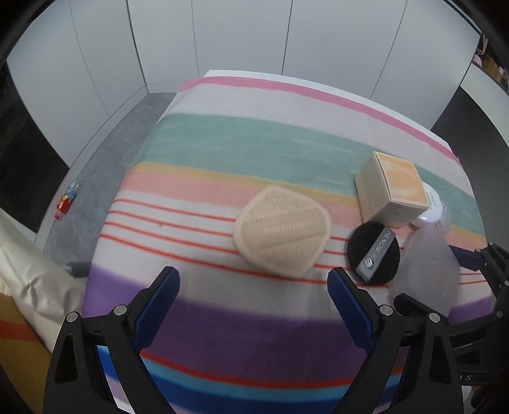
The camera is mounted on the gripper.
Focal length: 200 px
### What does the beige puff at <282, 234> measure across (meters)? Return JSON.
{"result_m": 0.062}

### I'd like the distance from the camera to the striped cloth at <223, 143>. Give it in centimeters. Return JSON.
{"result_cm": 18.4}

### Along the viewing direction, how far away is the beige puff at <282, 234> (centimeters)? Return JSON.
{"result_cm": 12.9}

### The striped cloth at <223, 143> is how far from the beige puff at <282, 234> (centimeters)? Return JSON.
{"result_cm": 11.2}

